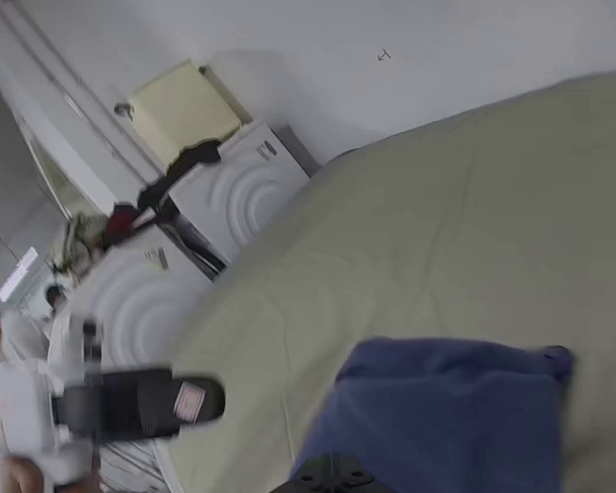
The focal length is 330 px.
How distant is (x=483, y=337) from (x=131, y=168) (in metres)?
2.178

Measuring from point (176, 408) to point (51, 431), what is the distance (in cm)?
10.1

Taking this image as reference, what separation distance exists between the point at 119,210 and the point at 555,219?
130.2cm

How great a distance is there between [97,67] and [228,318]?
216.3cm

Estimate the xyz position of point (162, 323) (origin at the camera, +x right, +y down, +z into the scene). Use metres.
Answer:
(-0.520, 0.254, 1.086)

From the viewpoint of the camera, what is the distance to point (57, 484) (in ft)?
0.492

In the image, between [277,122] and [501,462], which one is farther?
[277,122]

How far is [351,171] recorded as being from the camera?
40.12 inches

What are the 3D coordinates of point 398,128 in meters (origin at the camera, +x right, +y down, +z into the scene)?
(0.329, -0.454, 1.188)

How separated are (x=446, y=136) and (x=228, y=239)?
2.816 ft

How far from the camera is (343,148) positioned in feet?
4.722

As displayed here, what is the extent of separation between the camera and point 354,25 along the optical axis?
99.5 cm

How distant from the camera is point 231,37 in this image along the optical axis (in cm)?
133.1

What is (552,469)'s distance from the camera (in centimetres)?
12.5

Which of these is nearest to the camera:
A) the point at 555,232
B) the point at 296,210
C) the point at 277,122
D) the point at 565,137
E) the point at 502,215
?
the point at 555,232

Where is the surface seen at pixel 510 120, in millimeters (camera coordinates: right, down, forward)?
(429, -299, 615)

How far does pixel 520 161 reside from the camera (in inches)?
17.57

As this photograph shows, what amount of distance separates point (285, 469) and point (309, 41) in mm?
1333

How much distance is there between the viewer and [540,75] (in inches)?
28.07

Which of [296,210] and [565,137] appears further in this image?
[296,210]

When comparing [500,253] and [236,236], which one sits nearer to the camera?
[500,253]

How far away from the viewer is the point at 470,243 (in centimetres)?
36.7

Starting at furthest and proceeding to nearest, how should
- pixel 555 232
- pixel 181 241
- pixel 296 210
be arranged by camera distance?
pixel 181 241
pixel 296 210
pixel 555 232
